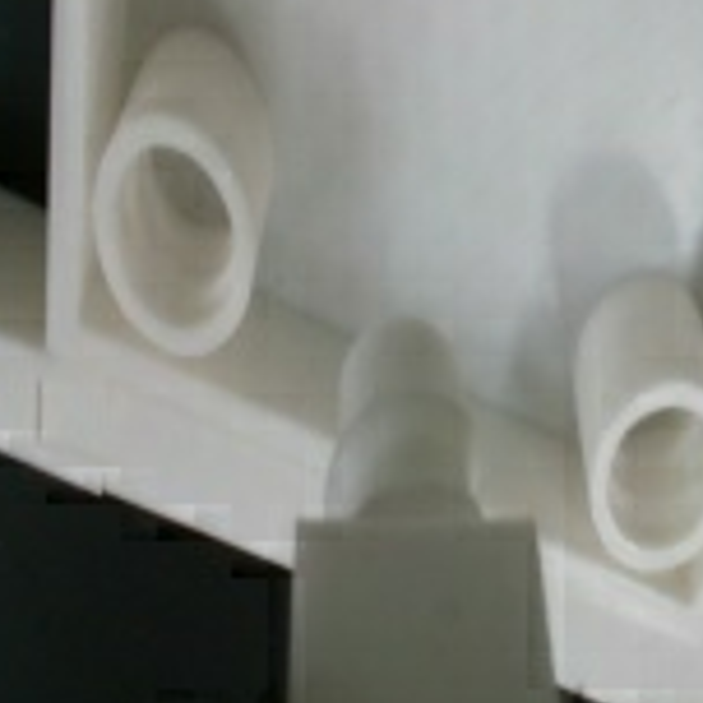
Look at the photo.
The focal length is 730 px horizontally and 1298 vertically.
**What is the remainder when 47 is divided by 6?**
Five

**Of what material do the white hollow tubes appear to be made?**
Plastic, by appearance

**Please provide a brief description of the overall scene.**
The photo shows a close view of a pale structure with a raised edge and two hollow, round-mouthed tubes projecting from it. A grey, block-like part with a rounded tip extends in from the bottom edge between the tubes. Dark areas are visible beyond the pale structure.

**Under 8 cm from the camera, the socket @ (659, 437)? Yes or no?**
no

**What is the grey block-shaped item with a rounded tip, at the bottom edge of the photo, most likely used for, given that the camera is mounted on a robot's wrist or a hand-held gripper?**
Gripping or handling objects

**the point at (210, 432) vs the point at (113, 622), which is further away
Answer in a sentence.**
Between the point at (210, 432) and the point at (113, 622), the object deeper in the scene is the point at (113, 622).

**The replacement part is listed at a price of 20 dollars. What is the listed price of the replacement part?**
The replacement part is listed at 20 dollars.

